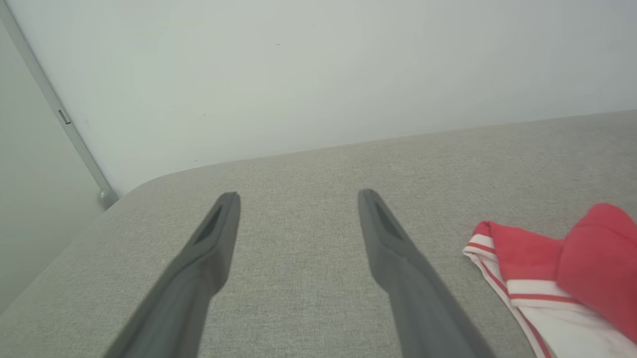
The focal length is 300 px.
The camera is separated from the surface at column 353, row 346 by 20.6cm.
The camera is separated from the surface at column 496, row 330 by 19.7cm.
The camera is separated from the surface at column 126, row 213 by 43.9cm.
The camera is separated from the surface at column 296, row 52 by 61.9cm.
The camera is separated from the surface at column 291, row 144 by 72.6cm.
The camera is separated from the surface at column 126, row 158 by 78.3cm.
